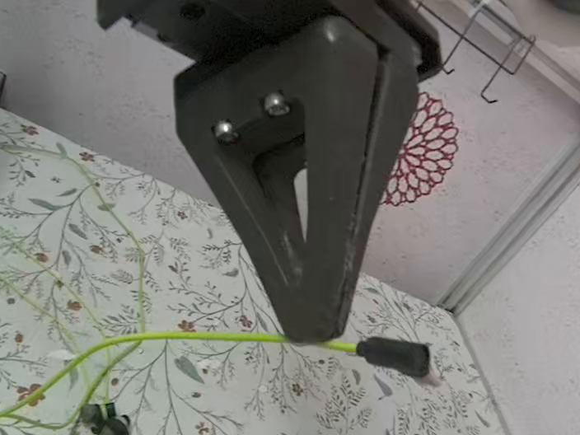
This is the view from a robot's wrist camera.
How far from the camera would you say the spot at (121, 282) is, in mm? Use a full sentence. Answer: The spot at (121, 282) lies at roughly 551 millimeters from the camera.
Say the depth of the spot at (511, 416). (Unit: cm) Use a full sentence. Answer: The camera sees the spot at (511, 416) at a depth of 76.1 centimeters.
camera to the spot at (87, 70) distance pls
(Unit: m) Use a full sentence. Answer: The z-distance from the camera to the spot at (87, 70) is 0.722 meters.
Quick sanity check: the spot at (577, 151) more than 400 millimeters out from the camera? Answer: Yes
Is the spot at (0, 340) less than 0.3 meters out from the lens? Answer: No
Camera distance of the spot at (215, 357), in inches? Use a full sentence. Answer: Relative to the camera, the spot at (215, 357) sits at a depth of 21.2 inches.
